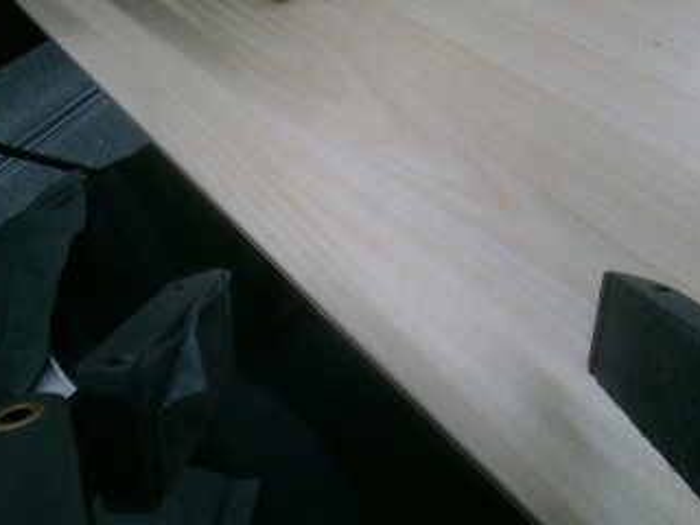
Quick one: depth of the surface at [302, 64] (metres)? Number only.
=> 0.196
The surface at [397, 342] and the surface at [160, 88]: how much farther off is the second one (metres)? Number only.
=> 0.071
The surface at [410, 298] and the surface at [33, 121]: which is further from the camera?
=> surface at [33, 121]
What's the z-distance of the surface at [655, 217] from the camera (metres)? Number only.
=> 0.137
